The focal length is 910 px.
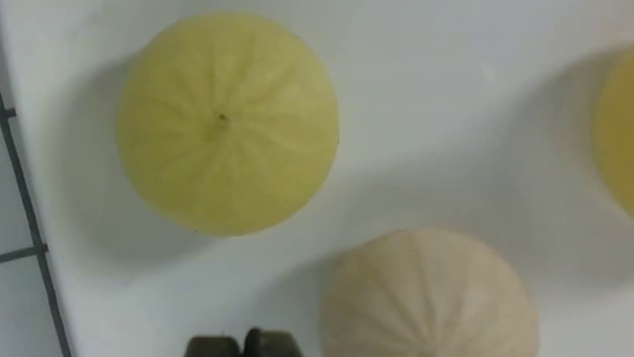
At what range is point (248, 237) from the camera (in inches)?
9.56

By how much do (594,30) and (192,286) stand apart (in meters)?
0.122

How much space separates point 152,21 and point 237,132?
0.052m

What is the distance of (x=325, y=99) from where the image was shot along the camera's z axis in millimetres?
215

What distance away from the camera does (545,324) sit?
246 mm

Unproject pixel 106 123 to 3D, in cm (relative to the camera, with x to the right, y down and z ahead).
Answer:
(-5.6, -1.5, 23.8)

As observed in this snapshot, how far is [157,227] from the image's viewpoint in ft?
0.793

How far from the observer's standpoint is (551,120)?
0.790ft

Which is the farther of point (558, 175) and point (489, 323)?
point (558, 175)

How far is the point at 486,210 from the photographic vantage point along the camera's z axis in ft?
0.798

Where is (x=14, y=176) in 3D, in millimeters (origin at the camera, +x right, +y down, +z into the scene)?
(-86, 0, 252)

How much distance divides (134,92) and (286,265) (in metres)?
0.066

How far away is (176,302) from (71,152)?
4.9 centimetres

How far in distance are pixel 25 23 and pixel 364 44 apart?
3.44 inches

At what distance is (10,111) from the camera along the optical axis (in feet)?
0.820

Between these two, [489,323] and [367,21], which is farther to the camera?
[367,21]

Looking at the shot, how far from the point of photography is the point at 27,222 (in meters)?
0.253

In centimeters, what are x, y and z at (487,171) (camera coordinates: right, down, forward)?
(4.3, -0.2, 24.2)

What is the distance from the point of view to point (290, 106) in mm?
207

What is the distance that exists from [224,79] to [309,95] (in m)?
0.021

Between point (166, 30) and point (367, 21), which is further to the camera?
point (367, 21)
